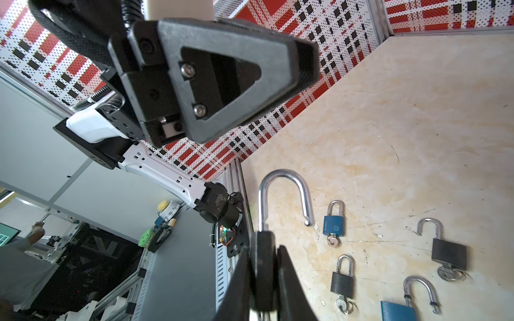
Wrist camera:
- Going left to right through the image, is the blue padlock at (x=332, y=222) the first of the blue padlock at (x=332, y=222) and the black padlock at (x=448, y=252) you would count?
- Yes
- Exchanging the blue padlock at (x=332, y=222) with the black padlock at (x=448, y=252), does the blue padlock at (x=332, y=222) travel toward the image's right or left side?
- Right
